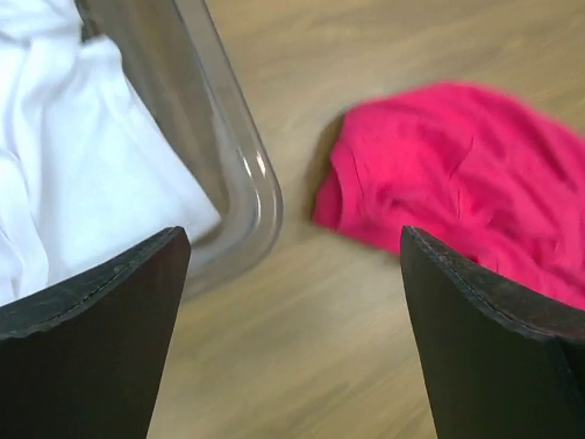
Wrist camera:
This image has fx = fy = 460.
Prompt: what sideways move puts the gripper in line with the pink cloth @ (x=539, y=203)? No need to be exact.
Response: The off-center distance of the pink cloth @ (x=539, y=203) from the gripper centerline is 9 in to the right.

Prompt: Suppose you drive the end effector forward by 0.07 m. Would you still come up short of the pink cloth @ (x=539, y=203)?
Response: Yes

